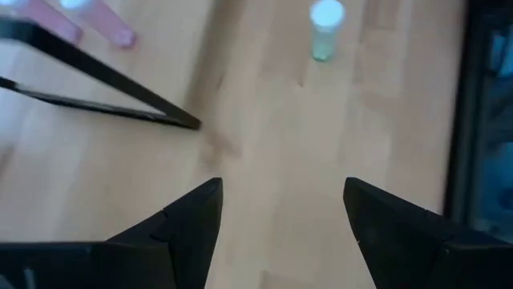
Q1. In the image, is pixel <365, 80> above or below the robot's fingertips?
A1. Above.

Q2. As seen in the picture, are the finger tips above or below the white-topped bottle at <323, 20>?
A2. Below.

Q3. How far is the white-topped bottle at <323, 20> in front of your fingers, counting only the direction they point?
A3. 14.0 cm.

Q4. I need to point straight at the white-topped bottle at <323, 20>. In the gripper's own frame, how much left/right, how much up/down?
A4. Right: 4.3 cm, up: 8.1 cm.

